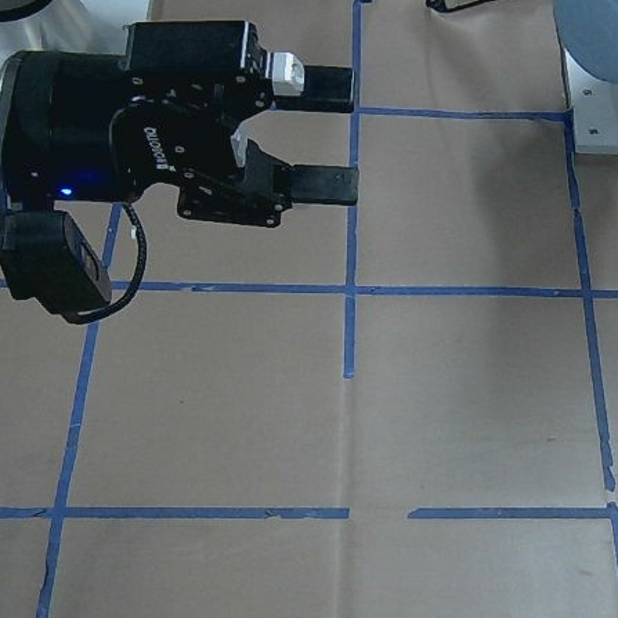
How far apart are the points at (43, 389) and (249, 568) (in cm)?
26.7
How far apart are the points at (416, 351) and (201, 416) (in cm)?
21.4
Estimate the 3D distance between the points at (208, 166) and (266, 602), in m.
0.422
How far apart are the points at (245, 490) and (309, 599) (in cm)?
11.7
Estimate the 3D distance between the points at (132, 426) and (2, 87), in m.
0.464
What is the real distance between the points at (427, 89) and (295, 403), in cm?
43.0
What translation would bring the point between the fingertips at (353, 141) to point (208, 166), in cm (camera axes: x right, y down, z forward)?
-7.8, 1.2, 0.5
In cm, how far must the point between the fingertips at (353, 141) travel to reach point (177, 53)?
10.5
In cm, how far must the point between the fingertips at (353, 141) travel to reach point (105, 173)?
12.7
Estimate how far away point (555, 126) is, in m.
1.091
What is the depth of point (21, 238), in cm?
44.2
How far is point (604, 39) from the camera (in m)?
0.904
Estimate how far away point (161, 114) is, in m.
0.470
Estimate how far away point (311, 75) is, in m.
0.454
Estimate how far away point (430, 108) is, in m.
1.097
